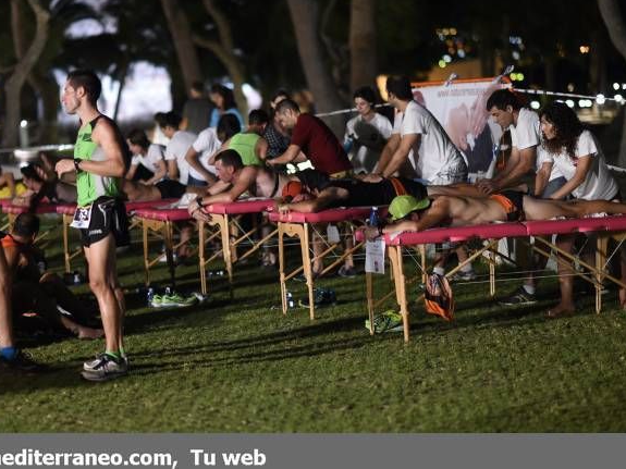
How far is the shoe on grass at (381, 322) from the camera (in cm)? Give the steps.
Edge pixels: (364, 324), (402, 319)
Real size ~ 26.3 cm
Size in the image = sqrt((402 - 364)**2 + (324 - 319)**2) = 38 px
Focal length ~ 2180 px
Depth = focal length * real size / size in the image = 2180 * 26.3 / 38 = 1508.8 cm
